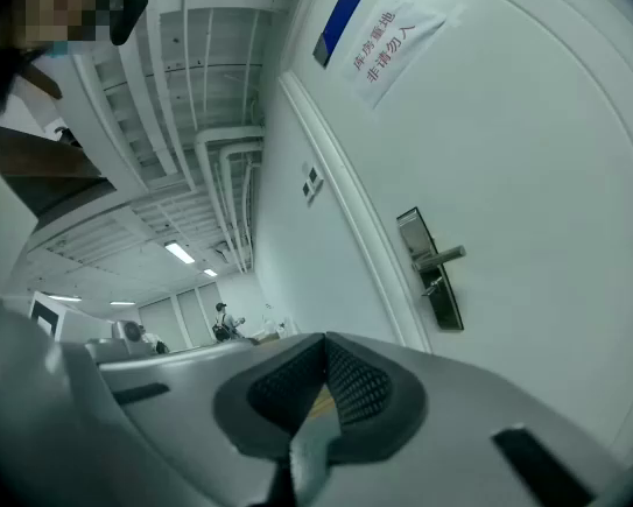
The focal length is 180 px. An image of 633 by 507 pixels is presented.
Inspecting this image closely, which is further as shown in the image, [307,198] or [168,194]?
[168,194]

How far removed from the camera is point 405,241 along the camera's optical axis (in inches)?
17.21

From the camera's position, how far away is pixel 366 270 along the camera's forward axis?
2.045 feet

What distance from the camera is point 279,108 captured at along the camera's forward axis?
83.0 centimetres

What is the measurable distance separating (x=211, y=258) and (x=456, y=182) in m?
3.91

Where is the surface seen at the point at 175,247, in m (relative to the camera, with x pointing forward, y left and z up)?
(2.268, 2.118, 0.073)

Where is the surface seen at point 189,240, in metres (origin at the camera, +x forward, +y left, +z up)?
(2.677, 2.184, 0.206)

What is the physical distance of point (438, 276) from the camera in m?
0.37

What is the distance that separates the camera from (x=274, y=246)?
71.93 inches

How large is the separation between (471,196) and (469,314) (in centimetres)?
27.0

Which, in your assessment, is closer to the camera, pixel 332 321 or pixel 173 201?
pixel 332 321

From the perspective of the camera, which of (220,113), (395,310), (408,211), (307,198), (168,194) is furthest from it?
(168,194)

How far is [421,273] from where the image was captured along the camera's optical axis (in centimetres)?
41.0

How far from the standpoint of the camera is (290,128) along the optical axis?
2.582 feet

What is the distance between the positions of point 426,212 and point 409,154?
5.60 inches

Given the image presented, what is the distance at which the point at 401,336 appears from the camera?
1.729 feet

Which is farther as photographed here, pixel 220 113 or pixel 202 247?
pixel 202 247

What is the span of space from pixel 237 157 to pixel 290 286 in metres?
1.29

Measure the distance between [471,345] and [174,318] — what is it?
5237 millimetres

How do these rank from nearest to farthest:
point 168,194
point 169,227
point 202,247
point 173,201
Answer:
point 168,194 < point 173,201 < point 169,227 < point 202,247

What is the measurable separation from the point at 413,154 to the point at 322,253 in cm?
63.9

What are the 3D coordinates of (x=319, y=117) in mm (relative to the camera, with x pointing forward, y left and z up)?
(564, -8, 517)

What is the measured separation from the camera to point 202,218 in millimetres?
2382
